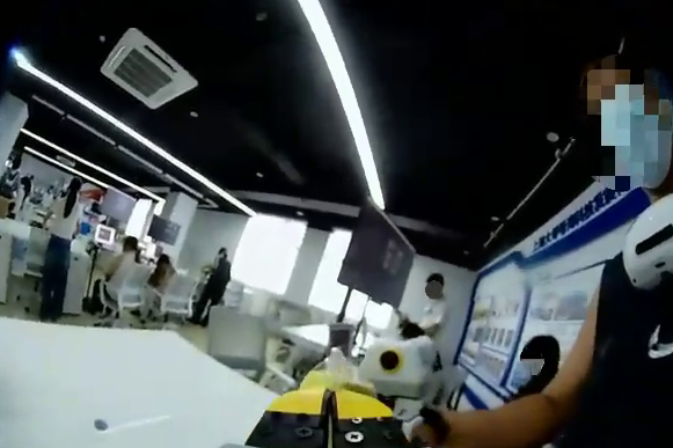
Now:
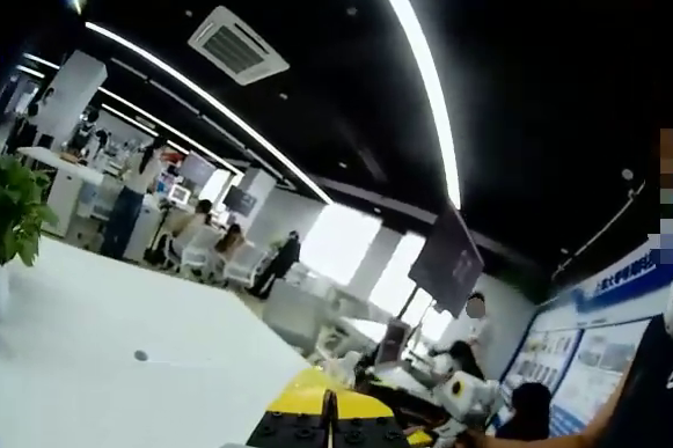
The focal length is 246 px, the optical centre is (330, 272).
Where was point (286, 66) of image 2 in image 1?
[195, 83]
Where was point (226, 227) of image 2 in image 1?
[155, 260]
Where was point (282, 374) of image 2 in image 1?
[241, 405]
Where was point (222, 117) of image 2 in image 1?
[138, 145]
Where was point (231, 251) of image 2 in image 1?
[164, 284]
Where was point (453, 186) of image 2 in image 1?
[371, 178]
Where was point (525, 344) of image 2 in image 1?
[473, 312]
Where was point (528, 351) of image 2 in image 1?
[478, 318]
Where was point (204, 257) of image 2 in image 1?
[139, 296]
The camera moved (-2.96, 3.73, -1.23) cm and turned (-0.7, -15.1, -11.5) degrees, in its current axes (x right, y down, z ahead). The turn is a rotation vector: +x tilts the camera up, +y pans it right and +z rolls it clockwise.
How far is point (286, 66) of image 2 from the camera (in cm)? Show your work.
Match in image 1: (195, 83)
Lens distortion: too large to triangulate
Depth by eye ≈ 150.2 cm
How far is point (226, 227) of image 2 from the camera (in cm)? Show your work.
Match in image 1: (155, 260)
Lens distortion: too large to triangulate
Depth by eye ≈ 333.3 cm
